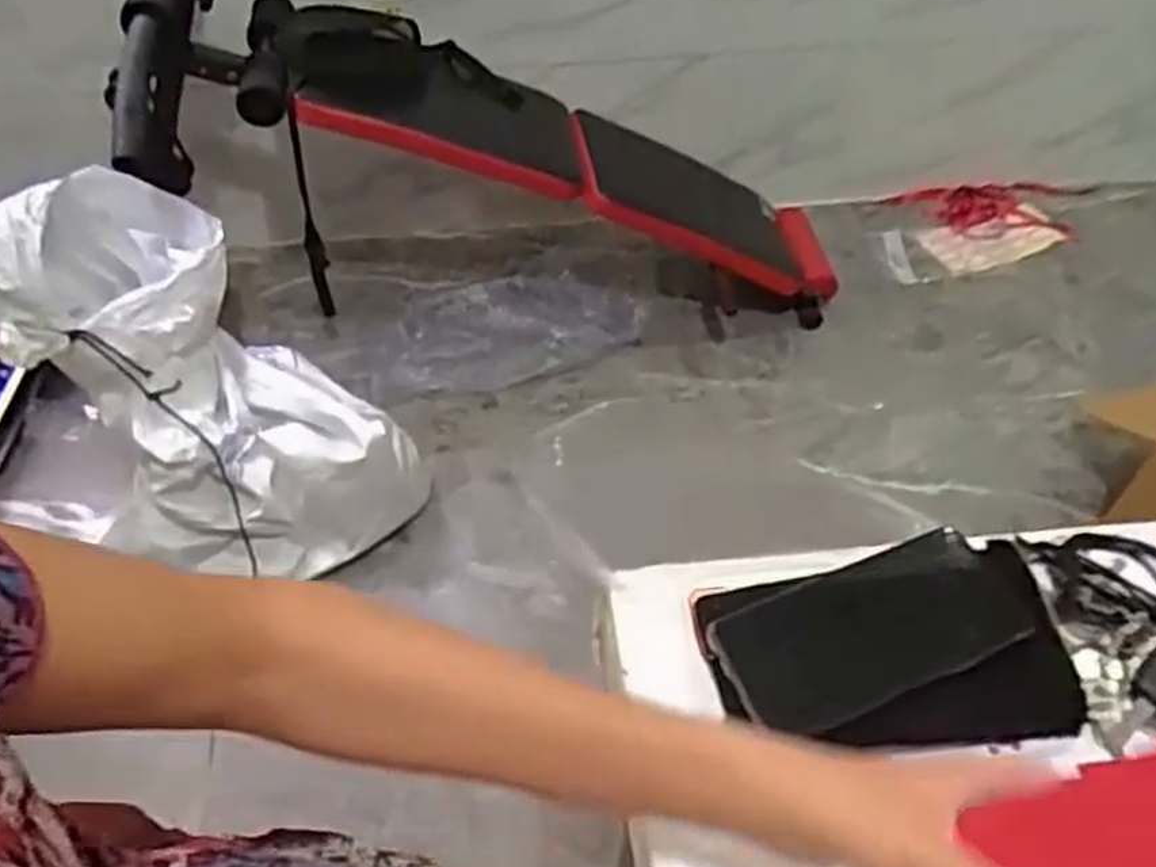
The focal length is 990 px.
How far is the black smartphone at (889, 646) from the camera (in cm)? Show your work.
Opposite edges: (737, 698), (1001, 580)
True size parallel to the image plane: about 16.3 cm
Apparent size = sqrt((1001 - 737)^2 + (698 - 580)^2) = 289 px
Distance = focal length * true size / apparent size = 990 * 16.3 / 289 = 55.8 cm
